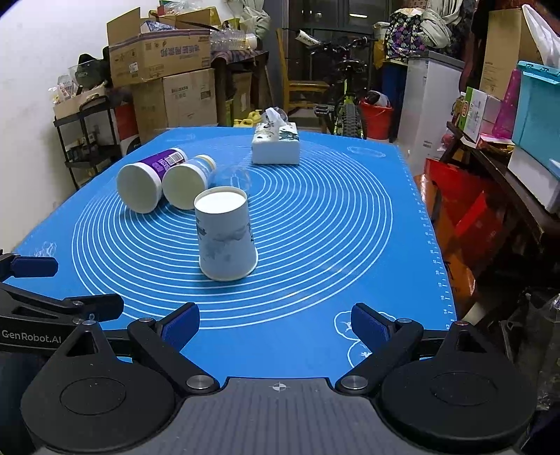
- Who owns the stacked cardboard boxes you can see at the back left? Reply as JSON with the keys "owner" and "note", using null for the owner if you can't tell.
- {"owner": null, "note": "I can't tell from the photo who owns the cardboard boxes."}
- Can you tell if the purple-labelled cup at x=145, y=183 is closer to the camera than the tissue box at x=276, y=143? (yes/no)
- yes
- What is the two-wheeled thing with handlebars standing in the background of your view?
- It is a bicycle.
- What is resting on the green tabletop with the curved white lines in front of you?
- The tabletop with curved white lines is actually blue, not green, and several cylindrical containers and a white box are resting on it.
